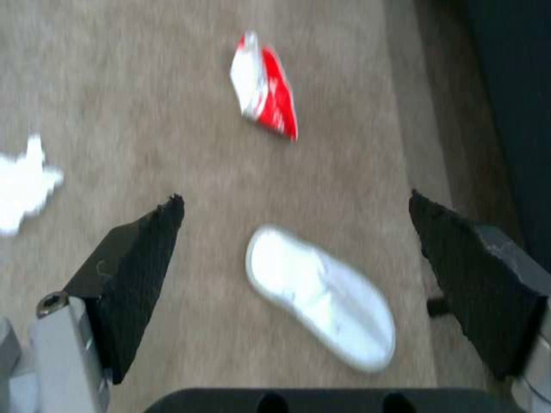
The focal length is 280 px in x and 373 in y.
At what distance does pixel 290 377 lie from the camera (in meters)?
0.41

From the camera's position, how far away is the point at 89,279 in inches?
3.02

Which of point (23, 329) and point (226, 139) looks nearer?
point (23, 329)

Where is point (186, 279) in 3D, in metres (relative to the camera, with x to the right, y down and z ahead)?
(-0.124, 0.075, 0.392)

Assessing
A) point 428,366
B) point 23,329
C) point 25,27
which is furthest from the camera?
point 428,366

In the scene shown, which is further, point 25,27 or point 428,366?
point 428,366

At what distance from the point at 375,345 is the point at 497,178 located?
540mm

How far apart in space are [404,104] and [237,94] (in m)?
0.41

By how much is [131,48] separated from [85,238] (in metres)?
0.23

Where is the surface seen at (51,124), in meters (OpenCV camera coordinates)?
(-0.299, -0.082, 0.371)

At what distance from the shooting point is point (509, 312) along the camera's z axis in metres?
0.08

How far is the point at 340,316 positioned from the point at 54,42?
51.9 cm

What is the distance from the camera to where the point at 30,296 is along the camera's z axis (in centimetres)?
32.1

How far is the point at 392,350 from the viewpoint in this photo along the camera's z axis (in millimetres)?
456

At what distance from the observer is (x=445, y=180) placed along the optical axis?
646mm

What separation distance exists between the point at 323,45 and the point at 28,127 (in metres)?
0.53

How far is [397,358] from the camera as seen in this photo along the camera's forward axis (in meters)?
0.48

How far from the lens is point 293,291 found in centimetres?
42.7

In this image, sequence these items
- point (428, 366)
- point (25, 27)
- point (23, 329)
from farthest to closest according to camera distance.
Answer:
point (428, 366) > point (25, 27) > point (23, 329)

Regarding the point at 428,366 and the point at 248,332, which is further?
the point at 428,366

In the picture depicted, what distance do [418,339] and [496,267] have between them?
0.49m

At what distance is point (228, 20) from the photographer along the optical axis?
526 millimetres

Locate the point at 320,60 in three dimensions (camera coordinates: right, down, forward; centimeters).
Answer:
(9.5, -23.3, 59.3)
